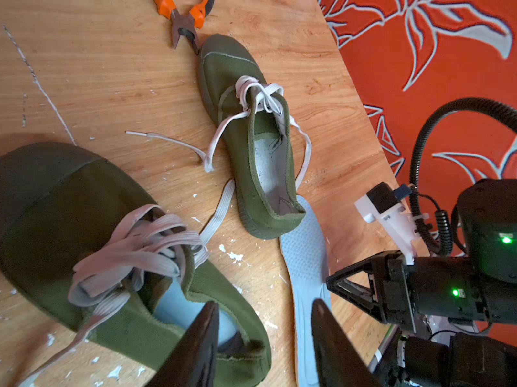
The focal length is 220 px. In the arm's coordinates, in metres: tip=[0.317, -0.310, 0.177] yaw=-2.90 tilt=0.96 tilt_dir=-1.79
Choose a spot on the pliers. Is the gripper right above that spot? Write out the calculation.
Pliers: at (185, 24)
Going straight down, the gripper lands at: (179, 289)
Offset right in the picture ≈ -0.036 m (measured in the arm's xy plane; from this camera angle, the point appears right of the landing spot)
Offset up in the picture ≈ 0.304 m
Picture right, in the arm's axes = (cos(yaw), sin(yaw)) = (cos(-2.90), sin(-2.90)) = (-0.971, -0.239)
Picture up, in the arm's axes = (-sin(yaw), cos(yaw)) = (0.239, -0.971)
Move = offset right × picture right + offset up × picture up = -0.036 × (-0.971, -0.239) + 0.304 × (0.239, -0.971) = (0.108, -0.287) m
New position = tip + move = (0.317, -0.310) + (0.108, -0.287) = (0.425, -0.597) m
Distance to move = √(0.108² + (-0.287)²) = 0.307 m
Lined up (within 0.02 m)? 0.307 ≥ 0.02, so no
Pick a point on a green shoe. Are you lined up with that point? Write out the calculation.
Green shoe: at (54, 199)
Going straight down, the gripper lands at: (179, 289)
Offset right in the picture ≈ -0.107 m
Offset up in the picture ≈ 0.064 m
Picture right, in the arm's axes = (cos(yaw), sin(yaw)) = (cos(-2.90), sin(-2.90)) = (-0.971, -0.239)
Picture up, in the arm's axes = (-sin(yaw), cos(yaw)) = (0.239, -0.971)
Move = offset right × picture right + offset up × picture up = -0.107 × (-0.971, -0.239) + 0.064 × (0.239, -0.971) = (0.119, -0.037) m
New position = tip + move = (0.317, -0.310) + (0.119, -0.037) = (0.436, -0.347) m
Distance to move = √(0.119² + (-0.037)²) = 0.125 m
Lined up (within 0.02 m)? 0.125 ≥ 0.02, so no
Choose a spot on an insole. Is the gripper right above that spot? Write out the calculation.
Insole: at (302, 243)
Going straight down, the gripper lands at: (179, 289)
Offset right in the picture ≈ 0.164 m
Offset up in the picture ≈ 0.052 m
Picture right, in the arm's axes = (cos(yaw), sin(yaw)) = (cos(-2.90), sin(-2.90)) = (-0.971, -0.239)
Picture up, in the arm's axes = (-sin(yaw), cos(yaw)) = (0.239, -0.971)
Move = offset right × picture right + offset up × picture up = 0.164 × (-0.971, -0.239) + 0.052 × (0.239, -0.971) = (-0.147, -0.090) m
New position = tip + move = (0.317, -0.310) + (-0.147, -0.090) = (0.170, -0.400) m
Distance to move = √((-0.147)² + (-0.090)²) = 0.172 m
Lined up (within 0.02 m)? 0.172 ≥ 0.02, so no
